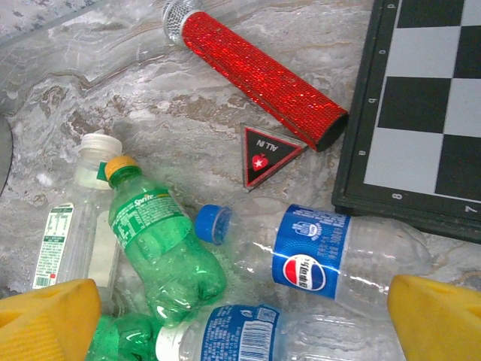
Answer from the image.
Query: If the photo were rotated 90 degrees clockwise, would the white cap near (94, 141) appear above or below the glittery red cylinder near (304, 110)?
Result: above
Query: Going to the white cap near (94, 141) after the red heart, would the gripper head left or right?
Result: left
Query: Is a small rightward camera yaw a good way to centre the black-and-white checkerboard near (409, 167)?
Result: yes
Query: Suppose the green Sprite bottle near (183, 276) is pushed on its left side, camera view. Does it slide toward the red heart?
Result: yes
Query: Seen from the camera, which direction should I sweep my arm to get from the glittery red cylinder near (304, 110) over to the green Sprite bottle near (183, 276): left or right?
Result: left
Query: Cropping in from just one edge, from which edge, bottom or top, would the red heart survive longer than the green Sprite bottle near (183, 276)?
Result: bottom
